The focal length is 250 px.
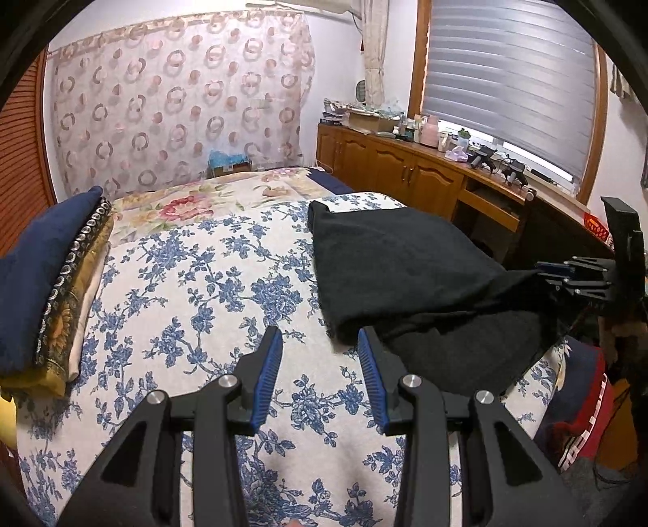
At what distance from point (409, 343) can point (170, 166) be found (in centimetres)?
207.5

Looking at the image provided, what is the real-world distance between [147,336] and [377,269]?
243 millimetres

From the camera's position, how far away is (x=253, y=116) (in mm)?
1717

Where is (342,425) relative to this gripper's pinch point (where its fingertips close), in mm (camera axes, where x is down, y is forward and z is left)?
(79, 26, -16)

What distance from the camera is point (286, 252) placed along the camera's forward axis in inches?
12.58

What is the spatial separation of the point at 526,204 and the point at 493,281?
0.649m

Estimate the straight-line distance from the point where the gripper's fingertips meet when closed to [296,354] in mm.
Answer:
84

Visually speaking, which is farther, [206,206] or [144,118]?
[144,118]

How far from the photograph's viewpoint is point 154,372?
0.166 meters

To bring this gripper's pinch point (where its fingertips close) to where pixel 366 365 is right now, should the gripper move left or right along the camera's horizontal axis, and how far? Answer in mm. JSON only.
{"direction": "right", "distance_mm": 20}

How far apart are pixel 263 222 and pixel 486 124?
5.687 feet

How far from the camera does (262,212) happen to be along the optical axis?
405mm

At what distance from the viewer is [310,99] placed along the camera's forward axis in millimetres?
1869

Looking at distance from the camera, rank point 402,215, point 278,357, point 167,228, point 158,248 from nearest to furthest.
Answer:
point 278,357, point 158,248, point 402,215, point 167,228

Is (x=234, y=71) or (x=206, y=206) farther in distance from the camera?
(x=234, y=71)

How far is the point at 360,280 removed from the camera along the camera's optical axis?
0.800 feet

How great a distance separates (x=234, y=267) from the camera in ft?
0.942

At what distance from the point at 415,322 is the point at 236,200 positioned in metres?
1.064

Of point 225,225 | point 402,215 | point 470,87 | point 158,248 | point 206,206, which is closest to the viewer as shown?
point 158,248

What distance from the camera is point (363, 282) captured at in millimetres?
241

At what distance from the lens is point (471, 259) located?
0.314 m

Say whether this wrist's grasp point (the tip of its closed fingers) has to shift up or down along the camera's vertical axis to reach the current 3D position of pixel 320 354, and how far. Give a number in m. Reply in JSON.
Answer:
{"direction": "down", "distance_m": 0.038}

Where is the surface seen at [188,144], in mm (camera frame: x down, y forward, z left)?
(-987, 1578, 1040)

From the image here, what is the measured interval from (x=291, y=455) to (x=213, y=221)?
34.8 cm

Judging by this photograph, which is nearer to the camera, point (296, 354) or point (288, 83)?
point (296, 354)

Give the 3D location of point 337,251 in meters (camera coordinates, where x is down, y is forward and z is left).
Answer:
(-0.021, 0.283, -0.019)

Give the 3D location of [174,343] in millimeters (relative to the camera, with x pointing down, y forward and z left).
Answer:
(67, 194, 134)
